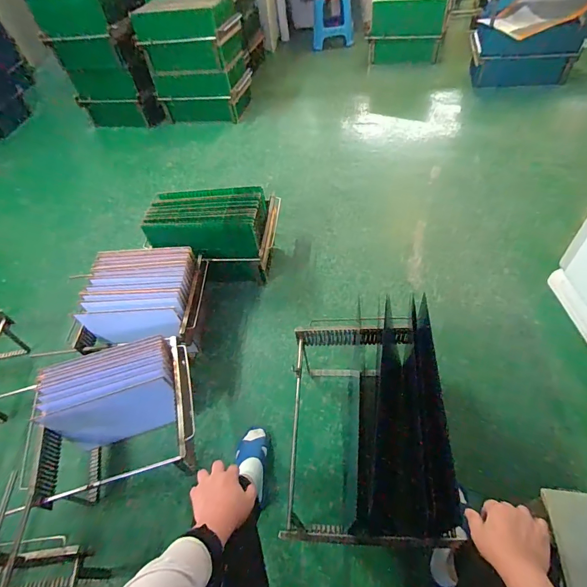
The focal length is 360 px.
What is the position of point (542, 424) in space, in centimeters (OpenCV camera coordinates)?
(90.0, 47.6, 127.5)

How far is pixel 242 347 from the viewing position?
152.3cm

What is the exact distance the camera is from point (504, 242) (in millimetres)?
1880

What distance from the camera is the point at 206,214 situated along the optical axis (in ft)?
5.29

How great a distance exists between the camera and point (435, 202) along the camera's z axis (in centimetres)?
214.7

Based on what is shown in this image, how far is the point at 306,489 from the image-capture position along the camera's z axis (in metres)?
1.10

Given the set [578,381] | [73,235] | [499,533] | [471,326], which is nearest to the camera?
[499,533]

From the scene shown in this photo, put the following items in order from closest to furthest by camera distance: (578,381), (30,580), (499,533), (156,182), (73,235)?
1. (499,533)
2. (30,580)
3. (578,381)
4. (73,235)
5. (156,182)

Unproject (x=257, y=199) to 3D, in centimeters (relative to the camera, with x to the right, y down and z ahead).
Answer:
(-15.3, -40.0, 158.2)

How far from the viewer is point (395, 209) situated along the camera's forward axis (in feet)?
7.08

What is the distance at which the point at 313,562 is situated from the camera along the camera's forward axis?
986 mm

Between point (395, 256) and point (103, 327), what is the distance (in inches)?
54.10

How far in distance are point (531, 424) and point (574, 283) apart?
2.050 ft

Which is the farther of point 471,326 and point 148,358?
point 471,326

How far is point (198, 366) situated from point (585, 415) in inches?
56.45

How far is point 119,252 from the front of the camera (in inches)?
61.34

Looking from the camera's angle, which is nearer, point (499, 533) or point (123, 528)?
point (499, 533)

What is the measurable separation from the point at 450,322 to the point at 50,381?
5.048 ft

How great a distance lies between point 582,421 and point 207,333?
1461 millimetres

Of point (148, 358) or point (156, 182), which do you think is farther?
point (156, 182)

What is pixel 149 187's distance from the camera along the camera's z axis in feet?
8.65

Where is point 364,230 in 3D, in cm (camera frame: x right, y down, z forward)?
(40.0, -34.9, 204.2)

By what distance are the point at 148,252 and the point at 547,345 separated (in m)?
1.68
